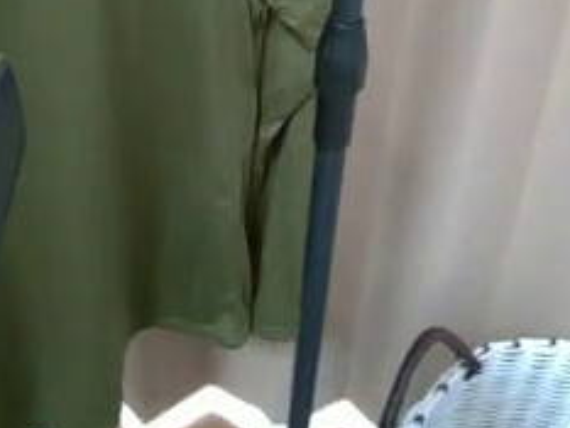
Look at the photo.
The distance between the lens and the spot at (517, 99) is 84.2 cm.
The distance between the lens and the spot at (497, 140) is 87.6 cm.
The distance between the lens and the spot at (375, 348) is 111.5 cm.
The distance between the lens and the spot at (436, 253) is 99.1 cm.
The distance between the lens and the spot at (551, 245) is 98.2 cm.
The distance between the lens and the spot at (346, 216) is 94.9 cm.
